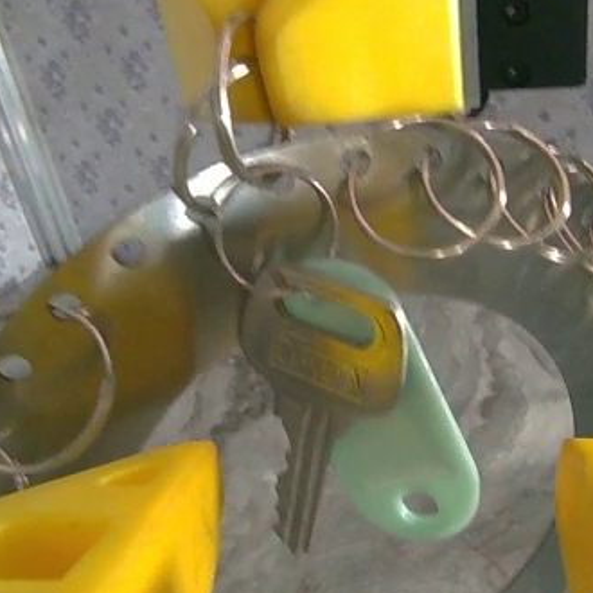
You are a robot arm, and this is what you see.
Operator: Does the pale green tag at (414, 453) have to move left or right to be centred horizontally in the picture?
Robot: Left
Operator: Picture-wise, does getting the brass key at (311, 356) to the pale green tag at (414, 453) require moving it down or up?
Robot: Down
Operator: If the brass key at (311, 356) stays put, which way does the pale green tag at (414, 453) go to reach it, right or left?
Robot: Left
